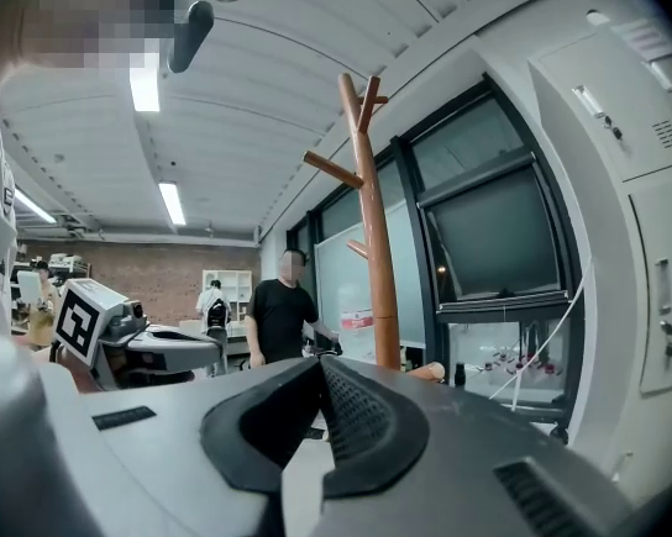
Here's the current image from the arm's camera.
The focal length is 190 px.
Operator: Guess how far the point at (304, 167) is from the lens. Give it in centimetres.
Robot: 219.4 centimetres
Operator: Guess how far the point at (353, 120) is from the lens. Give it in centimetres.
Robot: 28.2 centimetres
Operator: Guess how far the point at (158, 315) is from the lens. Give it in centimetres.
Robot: 287.8 centimetres
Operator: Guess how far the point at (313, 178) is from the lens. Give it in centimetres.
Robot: 217.7 centimetres
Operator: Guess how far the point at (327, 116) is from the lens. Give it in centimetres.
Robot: 152.5 centimetres
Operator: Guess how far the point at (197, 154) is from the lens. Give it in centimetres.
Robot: 163.0 centimetres
